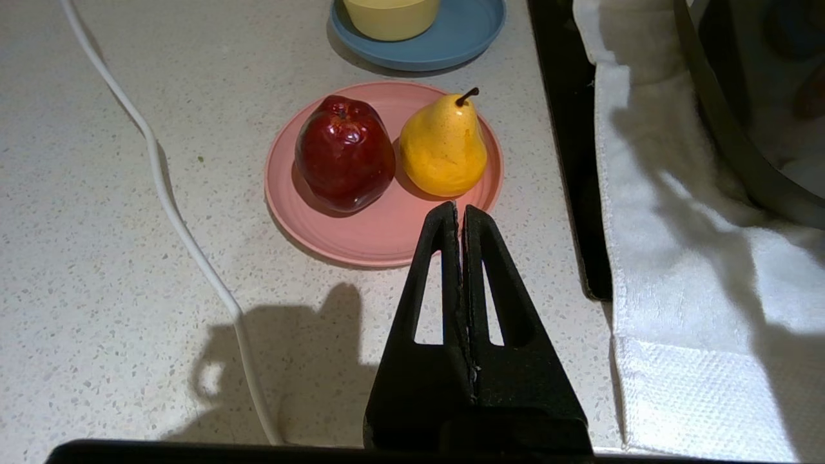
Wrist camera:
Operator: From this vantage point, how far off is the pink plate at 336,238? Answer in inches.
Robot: Maybe 13.0 in.
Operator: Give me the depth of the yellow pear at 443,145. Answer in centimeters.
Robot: Approximately 30.3 cm.
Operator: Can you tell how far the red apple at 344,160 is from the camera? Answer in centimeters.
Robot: About 28.8 cm from the camera.
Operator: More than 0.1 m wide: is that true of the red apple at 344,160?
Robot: no
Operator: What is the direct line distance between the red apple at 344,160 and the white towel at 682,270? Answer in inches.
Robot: Around 10.4 in.
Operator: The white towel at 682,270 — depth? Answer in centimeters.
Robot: The depth is 31.5 cm.
